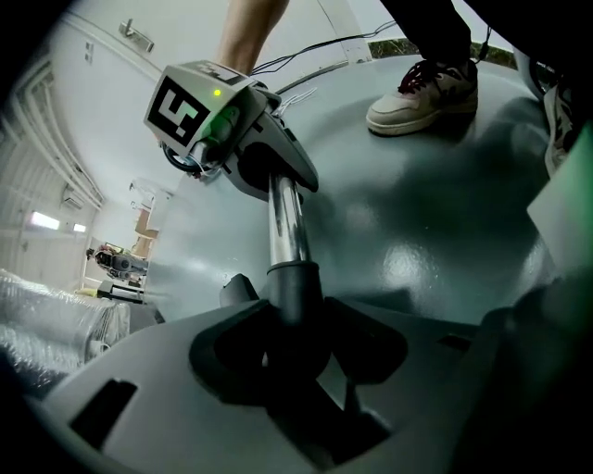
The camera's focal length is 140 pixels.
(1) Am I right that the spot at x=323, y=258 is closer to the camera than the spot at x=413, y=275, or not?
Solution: no
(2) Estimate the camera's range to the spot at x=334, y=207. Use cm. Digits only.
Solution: 21.6
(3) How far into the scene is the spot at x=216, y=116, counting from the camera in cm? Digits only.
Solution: 9.5
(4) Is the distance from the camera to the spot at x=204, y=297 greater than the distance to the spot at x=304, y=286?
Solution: yes
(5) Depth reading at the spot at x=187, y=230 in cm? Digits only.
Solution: 55.2
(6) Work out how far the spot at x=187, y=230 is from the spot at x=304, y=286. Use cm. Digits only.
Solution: 69.1
